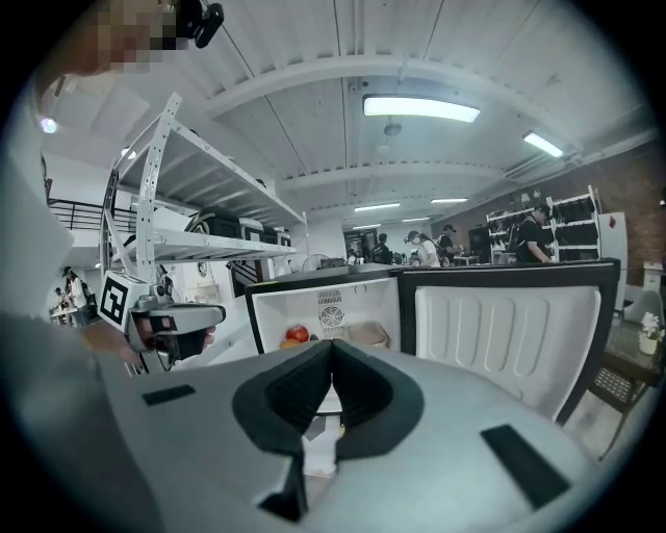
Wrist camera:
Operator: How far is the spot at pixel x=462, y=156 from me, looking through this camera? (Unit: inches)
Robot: The spot at pixel x=462, y=156 sits about 82.7 in away.
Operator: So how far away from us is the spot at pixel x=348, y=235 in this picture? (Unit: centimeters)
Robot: Somewhere near 515.6 cm.
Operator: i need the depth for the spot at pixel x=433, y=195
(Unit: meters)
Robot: The spot at pixel x=433, y=195 sits about 4.073 m away.
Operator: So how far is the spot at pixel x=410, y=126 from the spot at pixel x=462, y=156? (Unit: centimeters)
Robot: Just about 152.4 cm.
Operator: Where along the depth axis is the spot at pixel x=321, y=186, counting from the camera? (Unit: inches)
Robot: That's 127.4 in.
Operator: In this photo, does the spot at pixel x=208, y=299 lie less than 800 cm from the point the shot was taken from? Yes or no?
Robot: Yes
